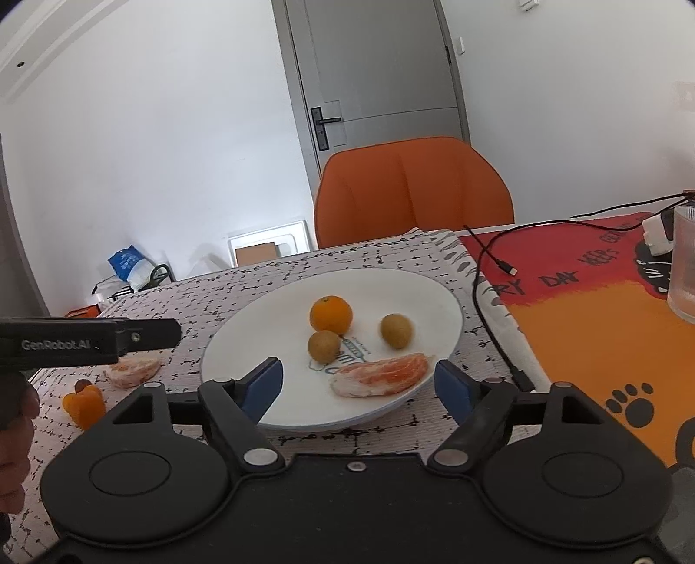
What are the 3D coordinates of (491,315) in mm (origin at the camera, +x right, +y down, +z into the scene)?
(114, 24, 258)

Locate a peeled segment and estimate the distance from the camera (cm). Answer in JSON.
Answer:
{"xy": [379, 375], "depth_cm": 19.8}

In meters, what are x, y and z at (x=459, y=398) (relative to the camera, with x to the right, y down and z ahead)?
(0.034, 0.037, 0.100)

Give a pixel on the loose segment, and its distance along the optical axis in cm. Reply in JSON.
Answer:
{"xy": [132, 369], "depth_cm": 26.5}

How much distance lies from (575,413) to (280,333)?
0.257 m

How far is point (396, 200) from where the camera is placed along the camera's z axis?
2.466 feet

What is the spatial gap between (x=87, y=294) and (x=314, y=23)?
2394mm

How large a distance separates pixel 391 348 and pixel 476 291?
4.25 inches

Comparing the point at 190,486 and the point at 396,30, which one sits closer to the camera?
the point at 190,486

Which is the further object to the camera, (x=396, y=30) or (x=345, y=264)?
(x=396, y=30)

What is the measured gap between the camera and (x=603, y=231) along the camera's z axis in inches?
15.86

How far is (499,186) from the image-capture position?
688 mm

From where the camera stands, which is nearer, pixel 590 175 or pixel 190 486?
pixel 190 486

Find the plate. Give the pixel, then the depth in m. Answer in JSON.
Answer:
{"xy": [244, 347], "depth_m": 0.263}

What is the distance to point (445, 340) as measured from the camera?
8.22 inches

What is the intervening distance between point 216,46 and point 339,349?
1842 mm

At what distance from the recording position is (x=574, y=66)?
1.813 ft

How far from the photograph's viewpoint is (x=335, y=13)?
4.016 ft

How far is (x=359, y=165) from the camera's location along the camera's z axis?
0.731 meters

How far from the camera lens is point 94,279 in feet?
5.904
